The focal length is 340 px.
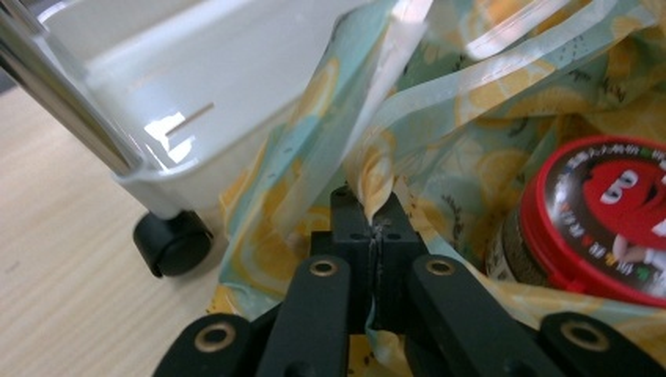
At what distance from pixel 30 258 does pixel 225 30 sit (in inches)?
8.43

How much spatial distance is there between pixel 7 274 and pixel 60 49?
6.08 inches

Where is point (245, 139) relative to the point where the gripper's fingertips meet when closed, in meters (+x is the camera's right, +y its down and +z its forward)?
(-0.050, -0.031, 0.046)

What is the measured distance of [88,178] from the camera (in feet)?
0.844

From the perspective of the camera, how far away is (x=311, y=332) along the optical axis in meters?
0.053

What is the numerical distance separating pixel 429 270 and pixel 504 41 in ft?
0.331

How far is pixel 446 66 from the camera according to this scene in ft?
0.443

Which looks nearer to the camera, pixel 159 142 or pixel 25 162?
pixel 159 142

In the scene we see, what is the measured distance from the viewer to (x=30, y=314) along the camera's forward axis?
201 mm

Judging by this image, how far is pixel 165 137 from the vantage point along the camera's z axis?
21.3cm

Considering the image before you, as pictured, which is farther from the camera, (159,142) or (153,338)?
(159,142)

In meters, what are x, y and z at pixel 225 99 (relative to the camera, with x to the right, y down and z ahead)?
(-0.072, -0.059, 0.227)

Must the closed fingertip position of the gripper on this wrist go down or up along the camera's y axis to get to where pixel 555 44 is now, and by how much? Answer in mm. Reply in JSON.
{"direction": "up", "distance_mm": 50}

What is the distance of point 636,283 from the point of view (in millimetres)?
101

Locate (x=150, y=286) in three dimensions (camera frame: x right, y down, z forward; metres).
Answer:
(-0.110, 0.059, 0.203)

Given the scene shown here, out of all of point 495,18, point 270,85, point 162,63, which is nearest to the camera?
point 495,18

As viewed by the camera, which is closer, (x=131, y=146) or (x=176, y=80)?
(x=131, y=146)

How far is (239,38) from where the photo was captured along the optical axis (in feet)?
0.875

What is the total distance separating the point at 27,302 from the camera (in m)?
0.206

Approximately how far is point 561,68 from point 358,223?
76 millimetres

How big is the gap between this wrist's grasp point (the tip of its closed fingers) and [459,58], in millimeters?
74

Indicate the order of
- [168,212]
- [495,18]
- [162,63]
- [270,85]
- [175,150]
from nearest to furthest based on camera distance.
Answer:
[495,18] < [168,212] < [175,150] < [270,85] < [162,63]

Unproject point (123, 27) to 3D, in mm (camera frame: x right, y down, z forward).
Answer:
(-172, -132, 277)

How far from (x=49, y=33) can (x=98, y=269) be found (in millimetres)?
167

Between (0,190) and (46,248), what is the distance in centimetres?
8.4

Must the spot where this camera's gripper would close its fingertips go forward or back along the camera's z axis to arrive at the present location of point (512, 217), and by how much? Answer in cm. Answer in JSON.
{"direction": "forward", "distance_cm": 2.7}

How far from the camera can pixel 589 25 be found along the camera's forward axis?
0.104 meters
